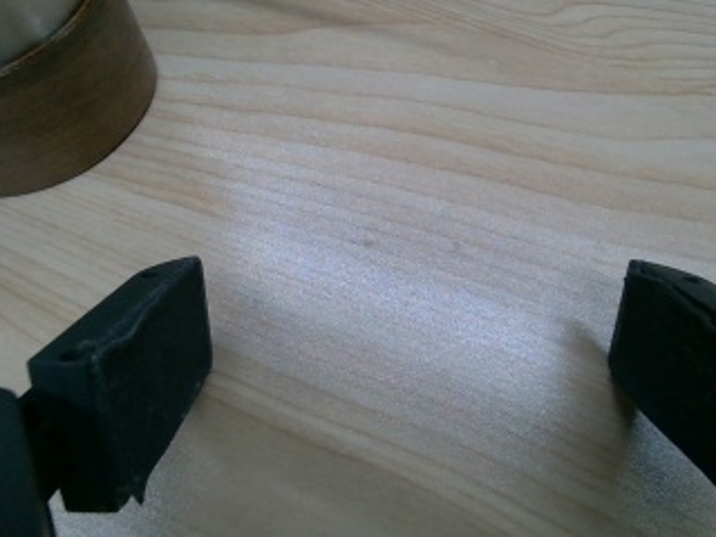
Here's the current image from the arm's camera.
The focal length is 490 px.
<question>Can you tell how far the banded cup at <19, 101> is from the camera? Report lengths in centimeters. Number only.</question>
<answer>10</answer>
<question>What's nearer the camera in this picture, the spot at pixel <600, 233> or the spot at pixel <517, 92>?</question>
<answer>spot at pixel <600, 233></answer>
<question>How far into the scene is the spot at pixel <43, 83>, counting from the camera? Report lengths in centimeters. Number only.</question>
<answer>10</answer>
